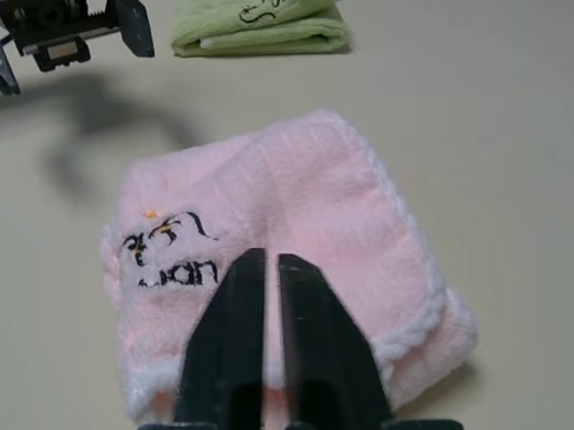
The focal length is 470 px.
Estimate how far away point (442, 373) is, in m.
0.181
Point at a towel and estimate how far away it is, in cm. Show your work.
Location: (233, 12)
Endpoints: (177, 12), (336, 9)
Size in the image = sqrt((336 - 177)^2 + (12 - 9)^2) = 159 px
Actual size ≈ 16.0 cm
Depth = focal length * actual size / size in the image = 470 * 16.0 / 159 = 47.3 cm
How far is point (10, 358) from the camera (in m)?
0.204
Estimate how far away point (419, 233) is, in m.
0.196
